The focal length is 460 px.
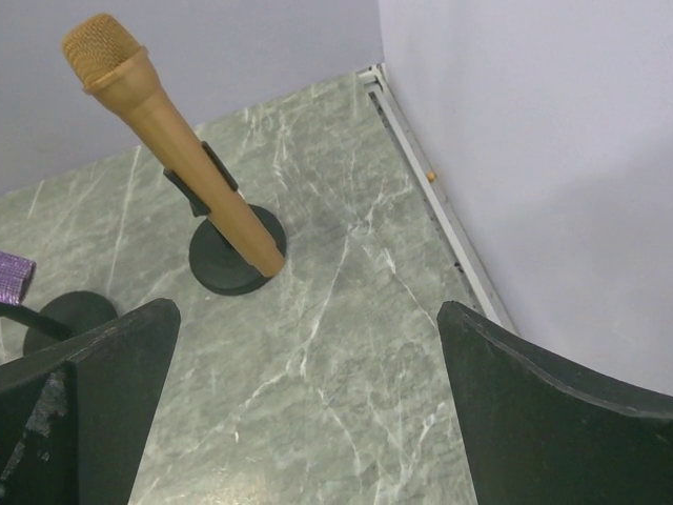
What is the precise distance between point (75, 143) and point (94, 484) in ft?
2.087

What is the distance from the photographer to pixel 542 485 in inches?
3.12

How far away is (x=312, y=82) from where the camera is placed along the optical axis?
0.642 m

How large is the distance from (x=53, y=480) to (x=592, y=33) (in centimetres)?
27.8

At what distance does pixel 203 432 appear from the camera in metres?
0.444

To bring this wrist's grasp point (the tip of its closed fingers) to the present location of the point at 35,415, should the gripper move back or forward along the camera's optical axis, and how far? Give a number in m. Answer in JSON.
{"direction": "back", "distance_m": 0.074}

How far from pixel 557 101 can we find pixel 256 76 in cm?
43.5

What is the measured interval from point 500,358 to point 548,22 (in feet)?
0.781

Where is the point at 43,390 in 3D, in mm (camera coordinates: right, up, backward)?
(-51, -24, -77)

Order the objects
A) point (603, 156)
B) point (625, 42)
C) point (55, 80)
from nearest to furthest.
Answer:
point (625, 42) → point (603, 156) → point (55, 80)

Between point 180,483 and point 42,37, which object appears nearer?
point 180,483

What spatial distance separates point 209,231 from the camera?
1.746ft

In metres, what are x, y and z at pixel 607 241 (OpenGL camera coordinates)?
(0.161, 0.007, -0.275)

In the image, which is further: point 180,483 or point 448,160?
point 448,160

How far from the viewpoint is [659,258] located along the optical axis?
9.31 inches

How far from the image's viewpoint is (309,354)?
46.4cm

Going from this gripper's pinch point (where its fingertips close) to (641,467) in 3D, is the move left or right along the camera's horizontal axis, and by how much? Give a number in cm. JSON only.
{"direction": "right", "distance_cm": 4.8}

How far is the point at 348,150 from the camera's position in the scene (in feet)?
1.894

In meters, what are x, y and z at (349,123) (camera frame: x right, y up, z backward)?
(0.017, 0.169, -0.598)

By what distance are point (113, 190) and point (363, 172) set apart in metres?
0.340

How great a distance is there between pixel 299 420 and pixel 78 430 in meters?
0.371

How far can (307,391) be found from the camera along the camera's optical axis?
447 millimetres

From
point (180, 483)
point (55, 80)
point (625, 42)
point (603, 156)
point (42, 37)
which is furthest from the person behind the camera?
point (55, 80)

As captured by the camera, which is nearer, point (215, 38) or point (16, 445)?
point (16, 445)

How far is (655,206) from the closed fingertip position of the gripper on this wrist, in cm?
19.0

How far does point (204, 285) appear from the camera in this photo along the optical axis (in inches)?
20.34

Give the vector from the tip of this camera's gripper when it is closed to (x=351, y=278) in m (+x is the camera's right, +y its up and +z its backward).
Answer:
(0.026, -0.010, -0.348)
